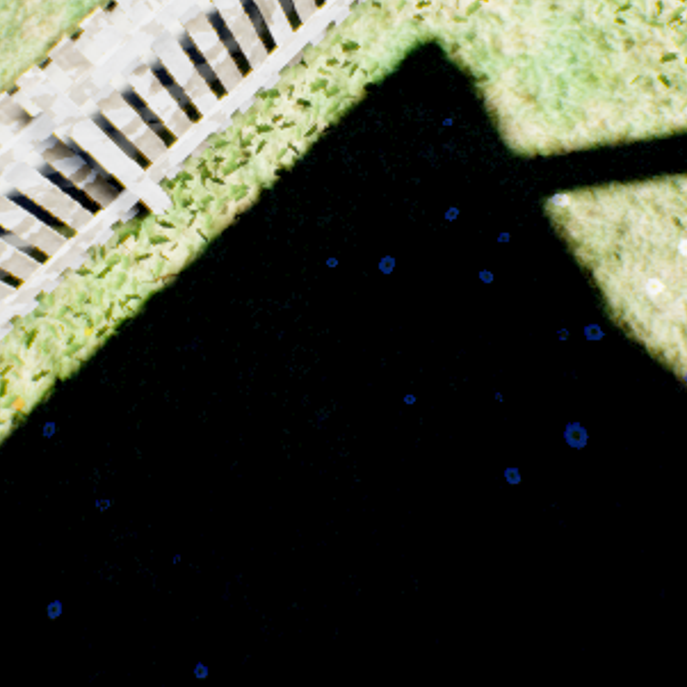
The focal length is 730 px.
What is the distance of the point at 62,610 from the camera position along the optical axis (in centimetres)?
369

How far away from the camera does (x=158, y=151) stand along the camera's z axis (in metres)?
3.85

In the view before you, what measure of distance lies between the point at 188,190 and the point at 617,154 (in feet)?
7.60

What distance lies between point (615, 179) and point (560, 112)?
0.46m

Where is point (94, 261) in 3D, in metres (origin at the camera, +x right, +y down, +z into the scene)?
(-1.46, -0.50, 4.14)

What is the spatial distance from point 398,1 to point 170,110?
1528mm

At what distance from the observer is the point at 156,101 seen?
3.56 m

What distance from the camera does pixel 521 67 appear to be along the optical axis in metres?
3.83

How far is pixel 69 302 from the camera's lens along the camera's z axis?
4130 millimetres

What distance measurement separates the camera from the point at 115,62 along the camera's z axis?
124 inches

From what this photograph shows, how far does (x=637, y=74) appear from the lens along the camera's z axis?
367cm

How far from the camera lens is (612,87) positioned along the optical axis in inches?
145

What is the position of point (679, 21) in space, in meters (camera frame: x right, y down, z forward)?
(1.70, -1.65, 3.62)

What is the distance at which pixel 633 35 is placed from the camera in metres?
3.72

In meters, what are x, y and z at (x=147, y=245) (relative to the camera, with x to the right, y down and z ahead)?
(-1.14, -0.58, 4.10)
